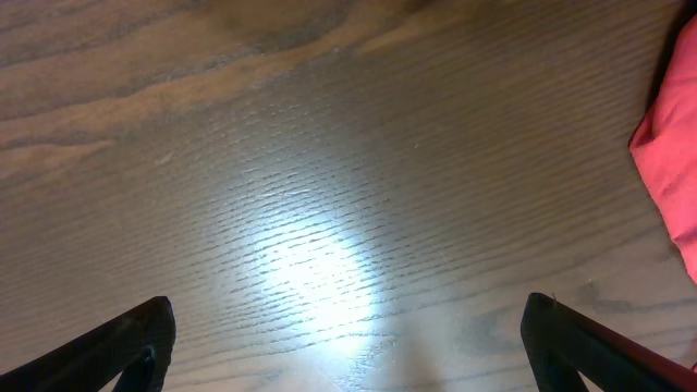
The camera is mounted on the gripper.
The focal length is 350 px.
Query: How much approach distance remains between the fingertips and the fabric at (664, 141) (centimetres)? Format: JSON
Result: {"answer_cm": 11.8}
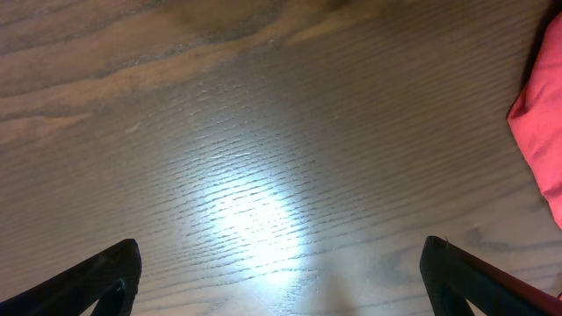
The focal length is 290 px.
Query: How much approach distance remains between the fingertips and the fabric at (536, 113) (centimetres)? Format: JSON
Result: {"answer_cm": 11.8}
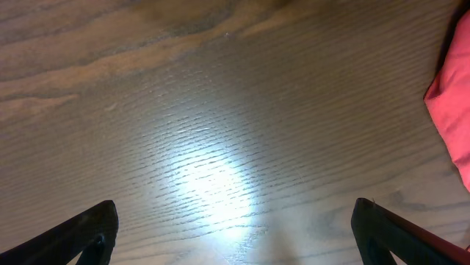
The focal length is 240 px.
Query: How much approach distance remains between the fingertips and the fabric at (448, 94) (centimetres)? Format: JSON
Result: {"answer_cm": 11.7}
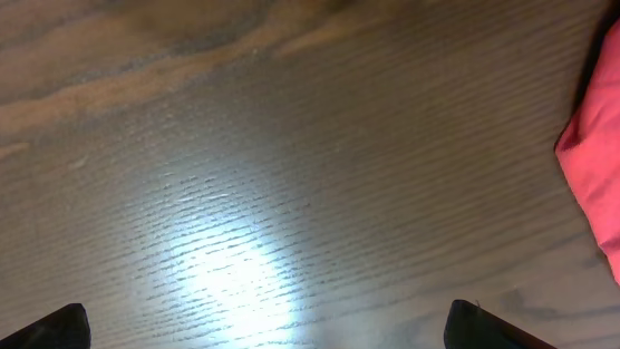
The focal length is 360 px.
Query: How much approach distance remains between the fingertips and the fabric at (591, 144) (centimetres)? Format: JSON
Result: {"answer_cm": 11.8}
